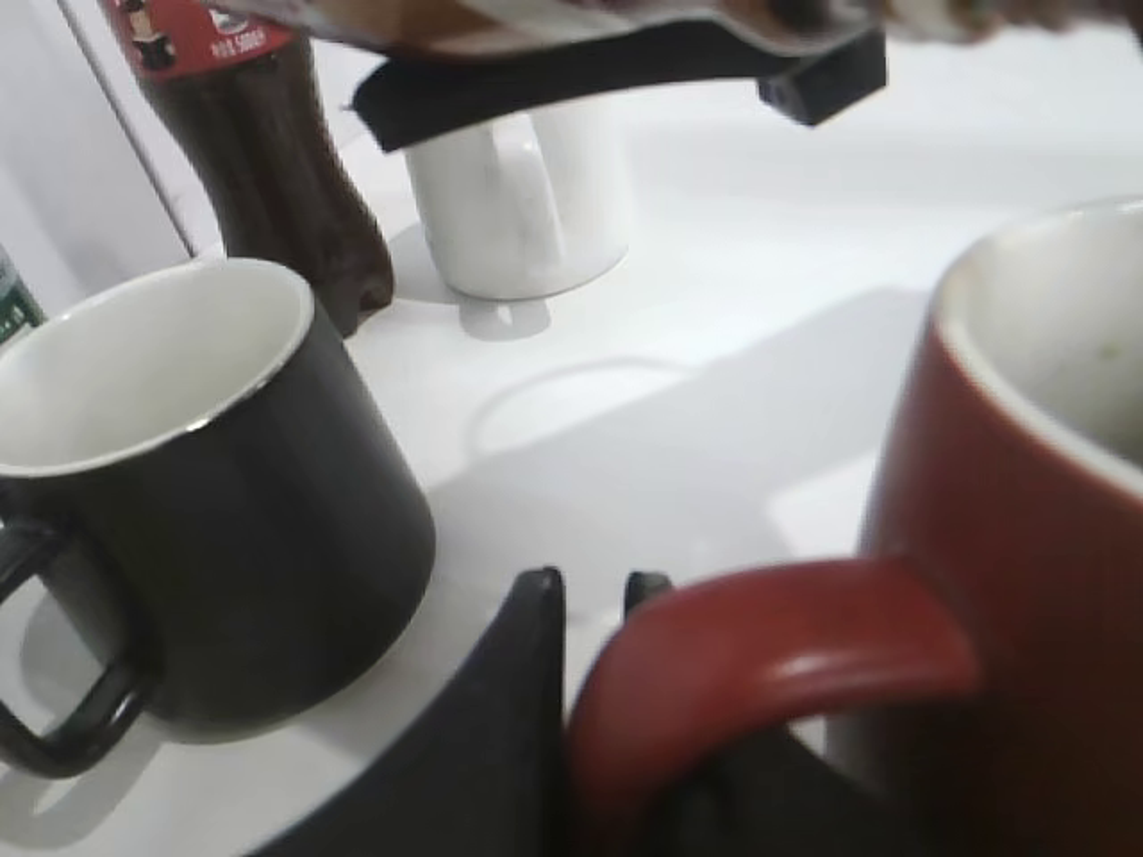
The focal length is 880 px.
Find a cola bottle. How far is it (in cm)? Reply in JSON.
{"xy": [261, 161], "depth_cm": 31.7}
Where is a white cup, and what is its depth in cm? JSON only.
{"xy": [520, 199], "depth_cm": 31.5}
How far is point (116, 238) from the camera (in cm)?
41.0
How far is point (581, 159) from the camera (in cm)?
32.8
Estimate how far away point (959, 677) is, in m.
0.073
